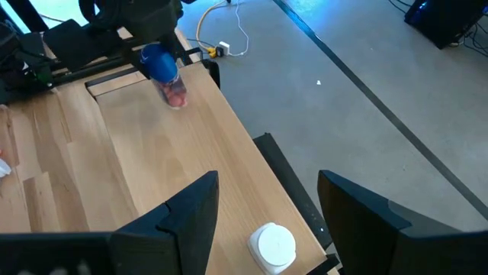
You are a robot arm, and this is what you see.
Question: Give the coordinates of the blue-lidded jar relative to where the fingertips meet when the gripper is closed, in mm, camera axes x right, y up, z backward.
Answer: (-135, 125, -222)

